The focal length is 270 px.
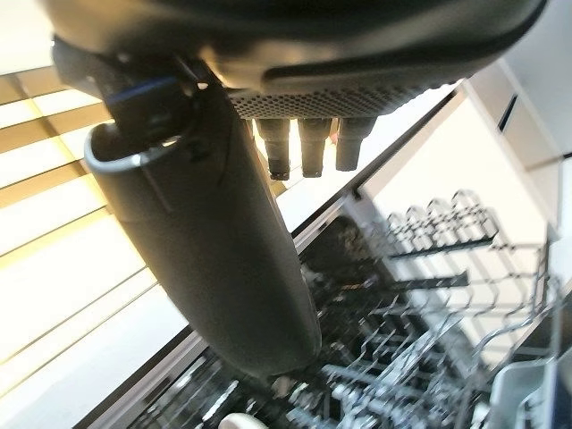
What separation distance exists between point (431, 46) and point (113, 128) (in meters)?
0.060

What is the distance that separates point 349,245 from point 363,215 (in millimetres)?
75

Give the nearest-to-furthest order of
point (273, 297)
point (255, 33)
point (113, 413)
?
point (255, 33), point (273, 297), point (113, 413)

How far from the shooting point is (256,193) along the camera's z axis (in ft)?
0.208

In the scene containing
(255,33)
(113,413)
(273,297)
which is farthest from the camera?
(113,413)

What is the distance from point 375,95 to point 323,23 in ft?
0.093

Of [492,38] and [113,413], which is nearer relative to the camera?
[492,38]

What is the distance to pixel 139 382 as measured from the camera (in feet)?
0.900

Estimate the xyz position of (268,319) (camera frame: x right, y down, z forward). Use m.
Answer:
(-0.005, 0.028, 0.077)

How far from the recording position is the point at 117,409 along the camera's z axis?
258mm

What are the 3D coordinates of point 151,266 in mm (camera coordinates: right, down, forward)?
(-33, 11, 67)

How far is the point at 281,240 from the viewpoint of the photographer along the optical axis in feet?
0.239

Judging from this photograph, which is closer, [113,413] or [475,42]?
[475,42]

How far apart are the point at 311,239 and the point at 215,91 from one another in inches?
16.71

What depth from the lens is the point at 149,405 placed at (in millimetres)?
277

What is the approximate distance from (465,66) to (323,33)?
29 millimetres

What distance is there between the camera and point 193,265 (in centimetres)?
6.3

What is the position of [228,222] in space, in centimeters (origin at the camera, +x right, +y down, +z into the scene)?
(-1.3, 0.0, 6.0)

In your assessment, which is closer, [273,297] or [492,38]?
[492,38]

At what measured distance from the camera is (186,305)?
71 mm

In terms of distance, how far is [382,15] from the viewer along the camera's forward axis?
0.040 m

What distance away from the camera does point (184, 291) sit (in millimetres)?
68
